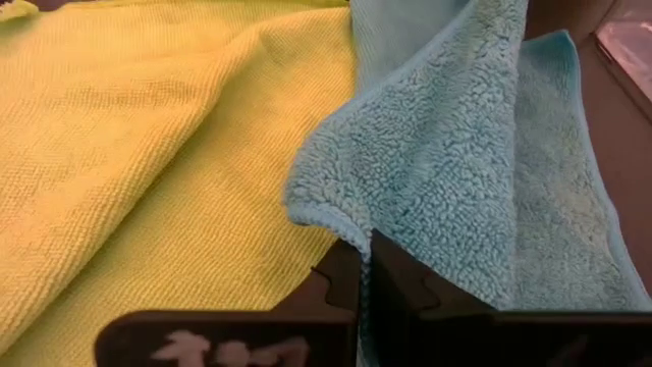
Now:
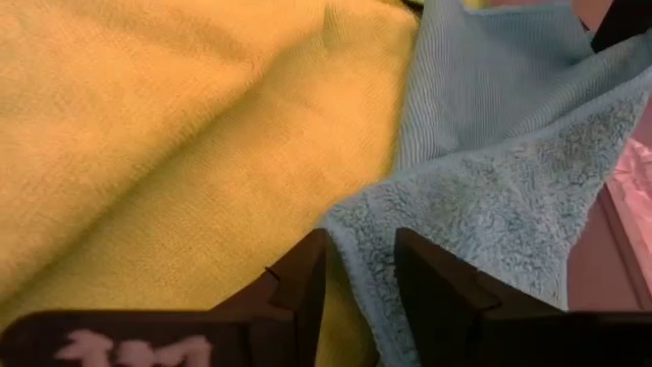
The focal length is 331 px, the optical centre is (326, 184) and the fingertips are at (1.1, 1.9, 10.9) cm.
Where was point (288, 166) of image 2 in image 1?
[258, 162]
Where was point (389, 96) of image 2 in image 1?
[345, 81]
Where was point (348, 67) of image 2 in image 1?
[302, 72]
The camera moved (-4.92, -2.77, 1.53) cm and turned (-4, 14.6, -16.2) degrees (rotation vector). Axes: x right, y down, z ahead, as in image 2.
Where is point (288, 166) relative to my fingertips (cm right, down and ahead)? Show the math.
Match in image 1: (258, 162)
Lens distortion: small
Without the rotation = (258, 162) rotated by (4, -14.6, 16.2) degrees = (177, 103)
Disparity in x = 177 - 288 = -111 px
Pixels from centre = 177 - 326 = -149 px
Depth = (focal length * move right - pixels from centre * move ahead) / disparity = (331 * (-4.92) - (-149) * 1.53) / (-111) = (-1628.52 - (-227.97)) / (-111) = -1400.55 / (-111) = 12.6 cm
Right of the camera = (x - centre x) * depth / focal length = (288 - 326) * 12.6 / 331 = -1.4 cm
Down from the camera = (y - centre y) * depth / focal length = (166 - 184) * 12.6 / 331 = -0.7 cm
Offset = (right, down, depth) - fingertips = (-1.4, -0.7, 12.6) - (1.1, 1.9, 10.9) = (-2.5, -2.6, 1.7) cm
Between the fingers? no
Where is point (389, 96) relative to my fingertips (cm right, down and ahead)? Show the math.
Match in image 1: (345, 81)
Lens distortion: small
Without the rotation = (345, 81) rotated by (4, -14.6, 16.2) degrees = (293, 52)
Disparity in x = 293 - 389 = -96 px
Pixels from centre = 293 - 326 = -33 px
Depth = (focal length * move right - pixels from centre * move ahead) / disparity = (331 * (-4.92) - (-33) * 1.53) / (-96) = (-1628.52 - (-50.49)) / (-96) = -1578.03 / (-96) = 16.4 cm
Right of the camera = (x - centre x) * depth / focal length = (389 - 326) * 16.4 / 331 = 3.1 cm
Down from the camera = (y - centre y) * depth / focal length = (96 - 184) * 16.4 / 331 = -4.4 cm
Offset = (right, down, depth) - fingertips = (3.1, -4.4, 16.4) - (1.1, 1.9, 10.9) = (2.0, -6.3, 5.5) cm
Between the fingers? no
